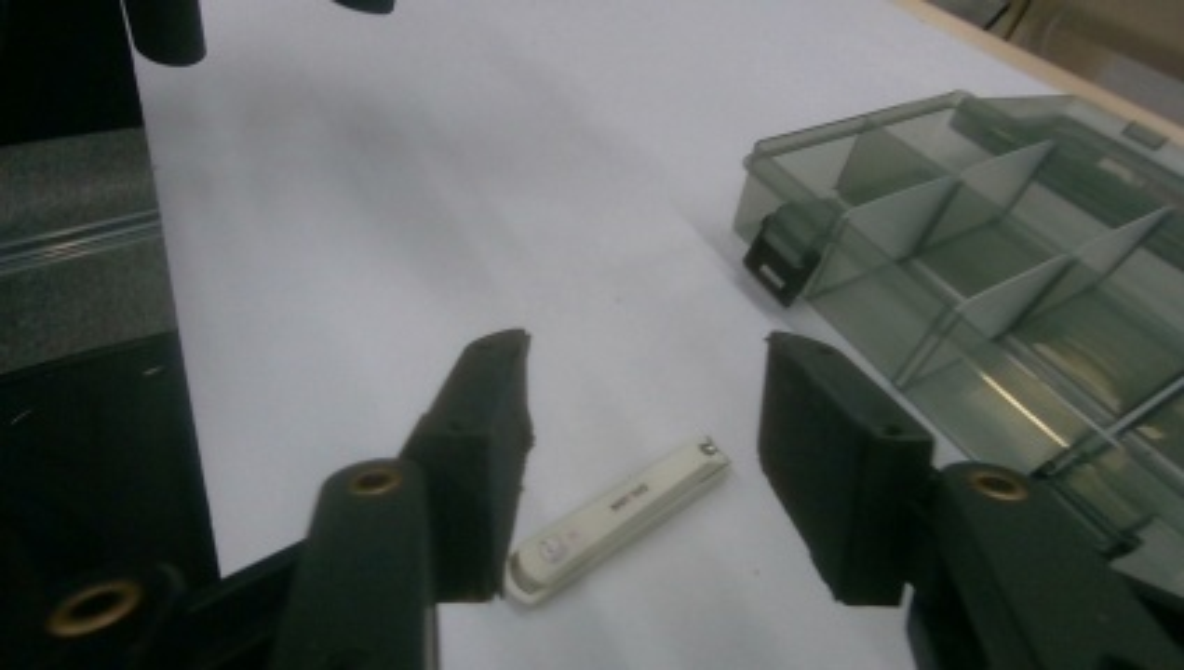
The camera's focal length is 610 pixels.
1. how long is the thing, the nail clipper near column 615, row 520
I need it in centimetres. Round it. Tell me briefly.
Roughly 7cm.
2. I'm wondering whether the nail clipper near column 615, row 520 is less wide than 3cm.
Yep
